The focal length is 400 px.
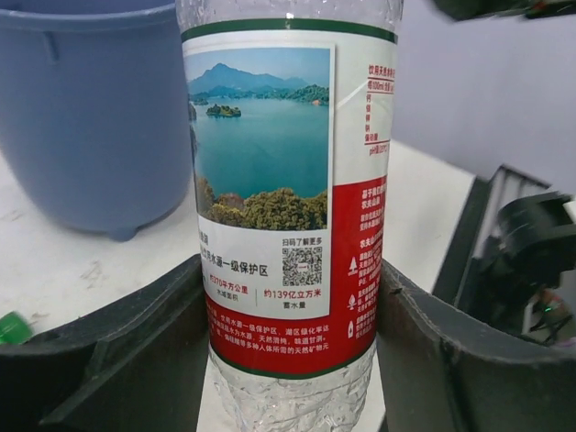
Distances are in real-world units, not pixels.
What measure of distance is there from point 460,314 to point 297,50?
0.225ft

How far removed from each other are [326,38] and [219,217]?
0.048m

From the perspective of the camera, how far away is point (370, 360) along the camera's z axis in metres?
0.120

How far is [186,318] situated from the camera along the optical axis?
0.346 feet

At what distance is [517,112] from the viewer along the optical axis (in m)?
0.652

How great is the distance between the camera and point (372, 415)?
15.28 inches

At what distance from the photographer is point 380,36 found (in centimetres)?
8.9

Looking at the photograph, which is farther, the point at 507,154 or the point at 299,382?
the point at 507,154

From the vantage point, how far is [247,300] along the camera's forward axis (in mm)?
102

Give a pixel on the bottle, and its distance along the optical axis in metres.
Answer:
(290, 205), 0.092 metres

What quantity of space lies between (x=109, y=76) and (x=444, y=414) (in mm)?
353

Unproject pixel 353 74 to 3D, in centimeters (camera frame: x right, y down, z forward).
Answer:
(1.5, -3.1, 8.8)

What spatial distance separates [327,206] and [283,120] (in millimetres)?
22

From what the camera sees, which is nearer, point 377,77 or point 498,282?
point 377,77

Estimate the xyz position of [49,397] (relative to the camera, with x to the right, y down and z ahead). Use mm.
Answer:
(-32, 25, 54)

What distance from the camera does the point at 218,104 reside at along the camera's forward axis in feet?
0.297

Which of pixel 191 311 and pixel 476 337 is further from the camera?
pixel 191 311

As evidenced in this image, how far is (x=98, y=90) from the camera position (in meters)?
0.338
